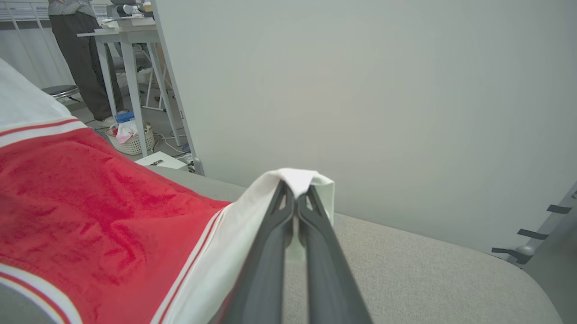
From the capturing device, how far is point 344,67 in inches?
21.51

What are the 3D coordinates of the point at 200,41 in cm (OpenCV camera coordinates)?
(-27.4, -38.2, 68.9)

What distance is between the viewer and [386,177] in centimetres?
64.7

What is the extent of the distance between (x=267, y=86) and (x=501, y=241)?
80.1cm

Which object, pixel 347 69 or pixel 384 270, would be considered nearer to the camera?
pixel 384 270

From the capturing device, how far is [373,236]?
0.467 m

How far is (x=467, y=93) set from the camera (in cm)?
46.7

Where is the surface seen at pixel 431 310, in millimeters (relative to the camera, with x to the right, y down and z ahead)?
(223, 230, 333)

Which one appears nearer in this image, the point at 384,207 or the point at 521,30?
the point at 521,30

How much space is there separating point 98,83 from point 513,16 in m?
2.792

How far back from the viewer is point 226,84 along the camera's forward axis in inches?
28.61

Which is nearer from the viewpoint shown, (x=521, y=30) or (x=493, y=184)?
(x=521, y=30)

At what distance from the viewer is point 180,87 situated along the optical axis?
32.72 inches

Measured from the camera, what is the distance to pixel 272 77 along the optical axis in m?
0.643

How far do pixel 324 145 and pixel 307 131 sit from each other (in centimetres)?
6.9

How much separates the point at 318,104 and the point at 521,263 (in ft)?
2.368

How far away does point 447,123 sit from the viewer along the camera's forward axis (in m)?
0.512

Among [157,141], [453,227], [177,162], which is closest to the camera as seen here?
[453,227]

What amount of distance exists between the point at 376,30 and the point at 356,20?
0.050m

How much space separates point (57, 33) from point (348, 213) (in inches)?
106.47

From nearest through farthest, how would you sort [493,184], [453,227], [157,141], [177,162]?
1. [493,184]
2. [453,227]
3. [177,162]
4. [157,141]

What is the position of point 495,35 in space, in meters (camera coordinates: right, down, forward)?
(0.399, -0.244, 0.402)

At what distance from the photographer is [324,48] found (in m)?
0.544
